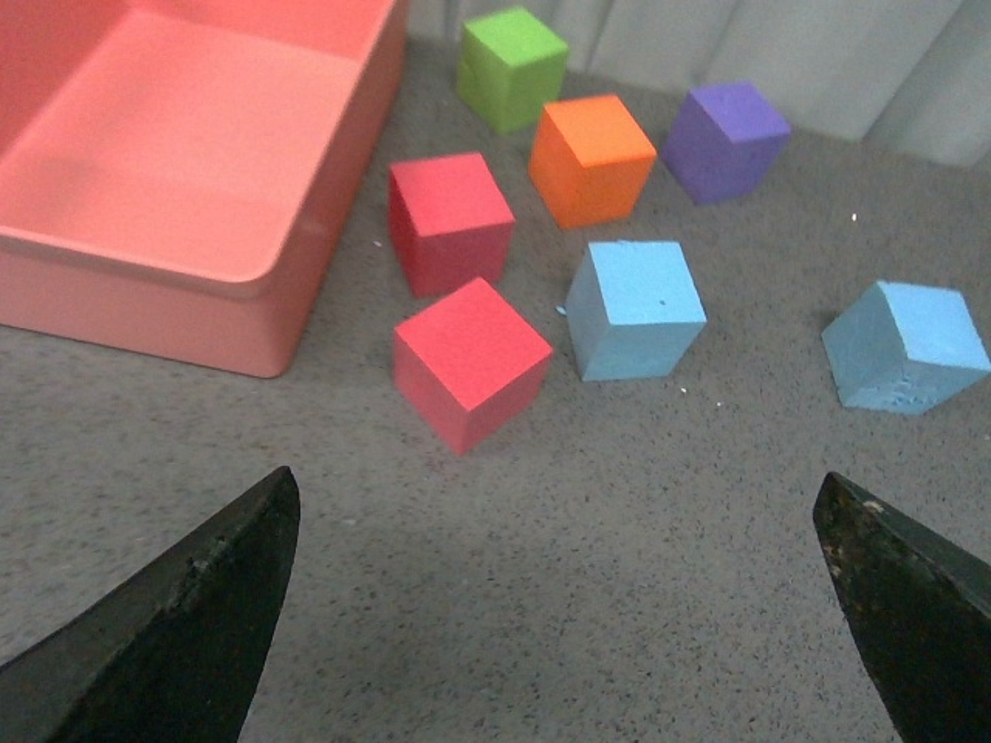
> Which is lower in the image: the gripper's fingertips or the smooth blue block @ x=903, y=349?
the gripper's fingertips
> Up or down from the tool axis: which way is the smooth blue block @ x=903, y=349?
down
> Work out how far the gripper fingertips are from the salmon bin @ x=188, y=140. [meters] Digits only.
0.443
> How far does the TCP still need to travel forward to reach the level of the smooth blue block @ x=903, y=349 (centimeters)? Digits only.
24.0
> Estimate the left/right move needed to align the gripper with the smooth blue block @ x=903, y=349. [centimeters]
right 23.0
